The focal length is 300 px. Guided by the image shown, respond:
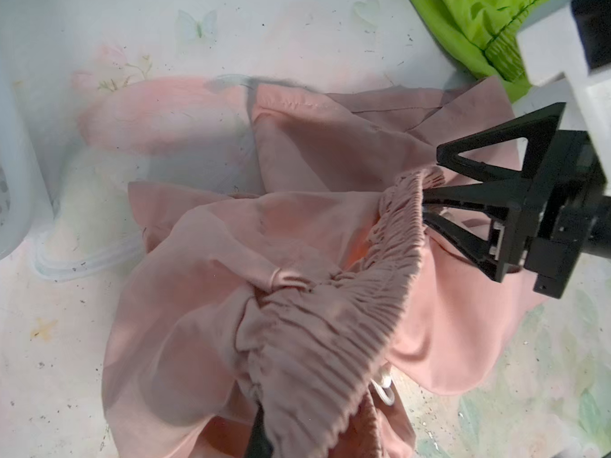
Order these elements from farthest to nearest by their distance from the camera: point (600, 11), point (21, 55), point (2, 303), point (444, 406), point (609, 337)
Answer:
point (609, 337) → point (444, 406) → point (21, 55) → point (2, 303) → point (600, 11)

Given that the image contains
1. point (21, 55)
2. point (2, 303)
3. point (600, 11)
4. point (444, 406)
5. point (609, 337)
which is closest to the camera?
point (600, 11)

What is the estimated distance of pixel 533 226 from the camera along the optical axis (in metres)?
0.179

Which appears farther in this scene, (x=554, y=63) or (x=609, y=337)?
(x=609, y=337)

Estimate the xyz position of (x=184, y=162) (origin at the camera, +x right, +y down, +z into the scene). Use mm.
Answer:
(-123, -62, 297)

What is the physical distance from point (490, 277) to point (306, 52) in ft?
0.916

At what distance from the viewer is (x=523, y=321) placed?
37.8 centimetres

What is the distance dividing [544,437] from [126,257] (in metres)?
0.497

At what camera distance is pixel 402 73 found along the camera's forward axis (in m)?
0.373

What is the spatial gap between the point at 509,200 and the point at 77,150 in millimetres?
350

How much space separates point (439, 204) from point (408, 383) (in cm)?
20.2

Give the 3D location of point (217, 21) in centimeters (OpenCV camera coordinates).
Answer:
(-9.6, -20.7, 32.1)

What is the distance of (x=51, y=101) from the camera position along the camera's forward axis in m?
0.271

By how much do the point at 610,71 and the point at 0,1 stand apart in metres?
0.454

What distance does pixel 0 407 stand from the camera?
0.777 ft

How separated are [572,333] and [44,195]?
1.964ft

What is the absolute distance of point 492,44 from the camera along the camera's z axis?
37.4cm

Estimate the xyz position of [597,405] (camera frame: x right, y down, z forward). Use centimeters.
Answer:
(34.9, 19.8, 39.2)

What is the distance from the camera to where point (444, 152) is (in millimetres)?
233

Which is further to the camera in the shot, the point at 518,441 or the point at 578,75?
the point at 518,441

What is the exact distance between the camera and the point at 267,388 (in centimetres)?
8.4

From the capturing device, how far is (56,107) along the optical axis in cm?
27.1

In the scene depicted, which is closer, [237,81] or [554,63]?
[554,63]
